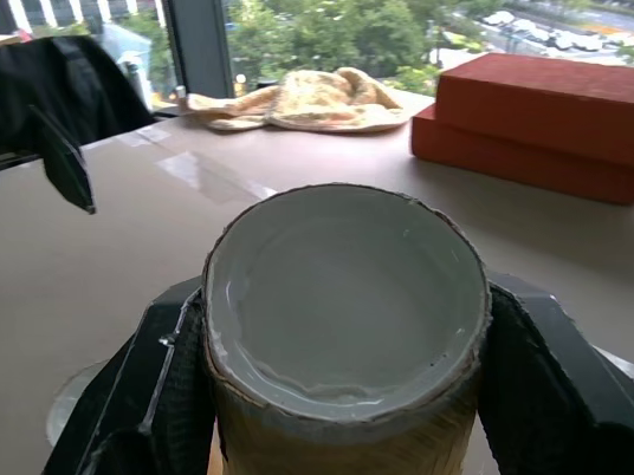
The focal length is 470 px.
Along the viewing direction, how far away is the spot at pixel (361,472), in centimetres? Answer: Approximately 7.1 centimeters.
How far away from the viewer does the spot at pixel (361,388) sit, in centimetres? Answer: Approximately 7.2 centimeters.
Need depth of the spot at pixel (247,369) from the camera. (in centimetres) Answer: Approximately 7.2 centimeters.
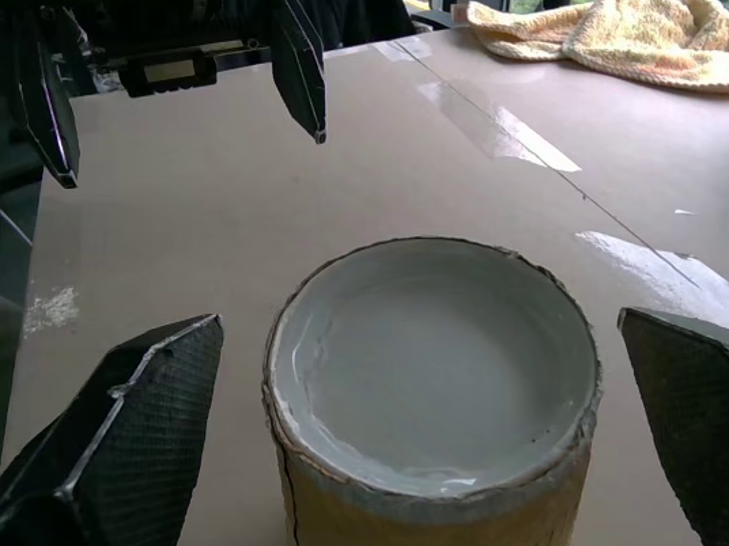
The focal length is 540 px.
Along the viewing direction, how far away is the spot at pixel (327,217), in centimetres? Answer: Approximately 39.1 centimeters.
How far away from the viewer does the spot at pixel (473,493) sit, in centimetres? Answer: Approximately 7.1 centimeters.
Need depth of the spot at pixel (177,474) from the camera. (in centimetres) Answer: Approximately 7.7 centimeters.
